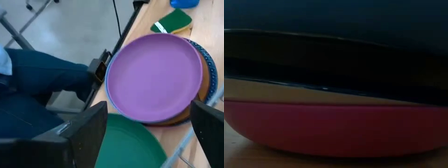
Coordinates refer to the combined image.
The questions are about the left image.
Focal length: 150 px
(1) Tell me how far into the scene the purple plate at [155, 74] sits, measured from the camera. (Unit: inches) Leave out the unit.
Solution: 13.2
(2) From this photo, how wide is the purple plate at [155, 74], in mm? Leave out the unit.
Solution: 203
